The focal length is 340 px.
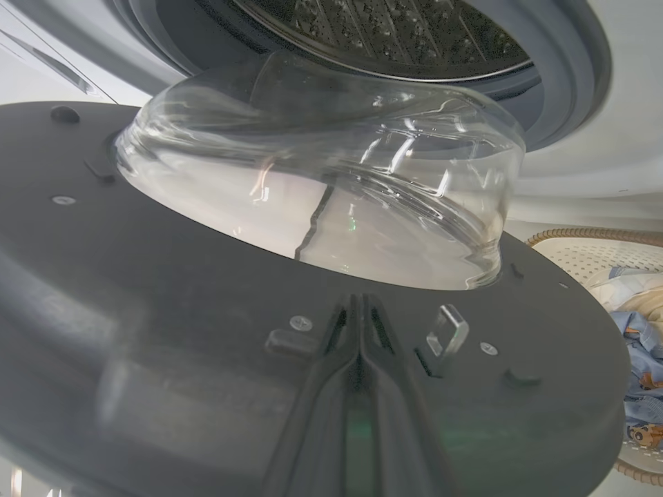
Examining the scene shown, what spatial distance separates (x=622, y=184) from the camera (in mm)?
296

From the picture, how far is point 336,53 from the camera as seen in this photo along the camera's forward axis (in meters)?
0.376

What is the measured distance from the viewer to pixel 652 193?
0.898ft

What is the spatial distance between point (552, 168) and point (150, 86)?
0.399 meters

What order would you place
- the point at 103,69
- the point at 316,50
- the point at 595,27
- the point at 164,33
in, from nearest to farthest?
the point at 595,27
the point at 164,33
the point at 103,69
the point at 316,50

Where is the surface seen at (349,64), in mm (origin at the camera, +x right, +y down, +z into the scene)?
(20, -205, 380)

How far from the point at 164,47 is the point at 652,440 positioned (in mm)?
565

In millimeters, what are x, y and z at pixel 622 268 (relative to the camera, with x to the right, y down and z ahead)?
(384, 27, 430)

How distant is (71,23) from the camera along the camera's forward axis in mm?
229

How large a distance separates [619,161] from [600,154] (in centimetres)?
1.6

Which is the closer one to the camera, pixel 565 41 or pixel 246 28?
pixel 565 41

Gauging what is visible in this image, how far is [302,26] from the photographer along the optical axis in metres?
0.353

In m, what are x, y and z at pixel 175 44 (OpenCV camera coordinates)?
(-0.110, -0.145, 0.244)

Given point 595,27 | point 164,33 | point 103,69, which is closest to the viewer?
point 595,27

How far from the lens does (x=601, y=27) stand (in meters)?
0.116

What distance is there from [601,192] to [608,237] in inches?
4.89

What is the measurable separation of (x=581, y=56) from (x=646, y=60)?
0.078 ft

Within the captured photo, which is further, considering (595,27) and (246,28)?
(246,28)

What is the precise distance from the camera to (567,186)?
0.364 metres

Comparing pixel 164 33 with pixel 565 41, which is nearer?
pixel 565 41

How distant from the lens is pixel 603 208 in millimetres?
383

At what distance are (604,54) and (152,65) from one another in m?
0.306

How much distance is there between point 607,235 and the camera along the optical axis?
0.412 metres
